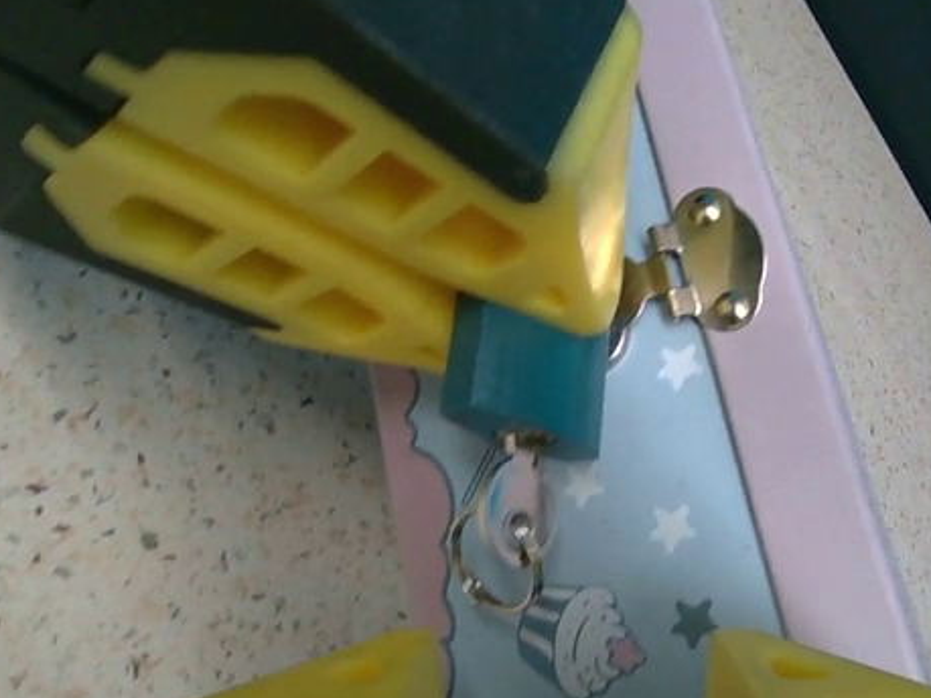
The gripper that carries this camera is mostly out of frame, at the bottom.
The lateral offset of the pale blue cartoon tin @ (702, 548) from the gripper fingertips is 2 cm right.
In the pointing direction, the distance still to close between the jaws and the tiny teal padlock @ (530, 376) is 2 cm.
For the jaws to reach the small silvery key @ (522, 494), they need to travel 1 cm left, 0 cm up and 3 cm forward.
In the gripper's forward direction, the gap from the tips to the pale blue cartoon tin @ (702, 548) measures 2 cm.
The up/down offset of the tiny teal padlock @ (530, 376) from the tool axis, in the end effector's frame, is 3 cm up.
